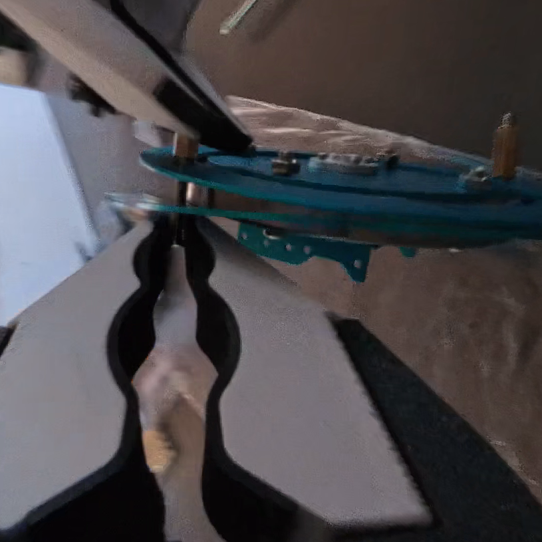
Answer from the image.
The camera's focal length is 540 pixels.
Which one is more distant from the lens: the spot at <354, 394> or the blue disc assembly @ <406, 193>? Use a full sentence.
From the camera's viewpoint, the farther of the spot at <354, 394> and the blue disc assembly @ <406, 193> is the blue disc assembly @ <406, 193>.

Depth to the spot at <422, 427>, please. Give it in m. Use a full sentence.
The depth at the spot at <422, 427> is 0.081 m.

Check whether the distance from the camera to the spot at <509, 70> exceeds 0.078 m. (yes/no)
yes

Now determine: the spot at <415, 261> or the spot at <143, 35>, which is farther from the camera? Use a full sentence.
When the spot at <415, 261> and the spot at <143, 35> are compared by camera distance, the farther is the spot at <415, 261>.

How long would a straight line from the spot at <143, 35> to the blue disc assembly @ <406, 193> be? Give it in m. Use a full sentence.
The segment joining the spot at <143, 35> and the blue disc assembly @ <406, 193> has a length of 0.084 m.

